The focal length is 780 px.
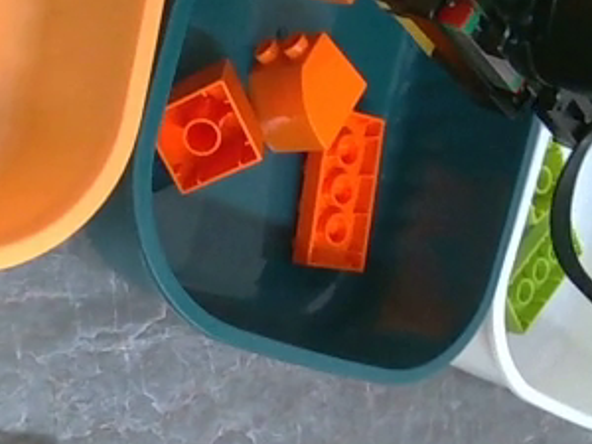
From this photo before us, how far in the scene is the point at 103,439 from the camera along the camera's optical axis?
0.274 meters

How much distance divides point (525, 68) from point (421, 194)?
13.2 centimetres

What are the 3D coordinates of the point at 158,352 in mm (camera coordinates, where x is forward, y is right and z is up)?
(288, -52, -49)

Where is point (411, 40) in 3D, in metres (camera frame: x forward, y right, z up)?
(0.359, 0.049, 0.079)

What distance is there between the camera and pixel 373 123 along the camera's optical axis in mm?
334

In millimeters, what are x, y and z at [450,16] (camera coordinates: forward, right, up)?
(197, 36, 48)

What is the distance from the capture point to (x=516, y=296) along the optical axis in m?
0.406

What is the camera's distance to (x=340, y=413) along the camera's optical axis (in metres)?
0.353

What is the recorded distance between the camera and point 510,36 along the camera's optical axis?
0.646 ft

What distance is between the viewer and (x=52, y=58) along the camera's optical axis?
240mm

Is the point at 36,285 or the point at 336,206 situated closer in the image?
the point at 36,285

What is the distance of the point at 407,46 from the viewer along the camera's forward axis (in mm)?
360

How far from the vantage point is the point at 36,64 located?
0.242 metres

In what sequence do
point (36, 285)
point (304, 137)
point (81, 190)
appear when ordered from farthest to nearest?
point (304, 137) > point (36, 285) > point (81, 190)

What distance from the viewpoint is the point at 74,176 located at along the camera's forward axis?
204mm

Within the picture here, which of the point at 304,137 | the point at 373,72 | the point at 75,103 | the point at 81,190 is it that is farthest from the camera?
the point at 373,72

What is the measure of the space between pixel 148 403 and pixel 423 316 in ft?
0.366

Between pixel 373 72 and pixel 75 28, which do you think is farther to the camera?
pixel 373 72

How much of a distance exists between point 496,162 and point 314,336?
0.098 m

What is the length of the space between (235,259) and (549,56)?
0.474ft

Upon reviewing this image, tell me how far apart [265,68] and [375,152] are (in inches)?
2.50

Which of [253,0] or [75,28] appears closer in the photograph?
[75,28]

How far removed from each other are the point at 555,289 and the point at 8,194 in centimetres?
30.1
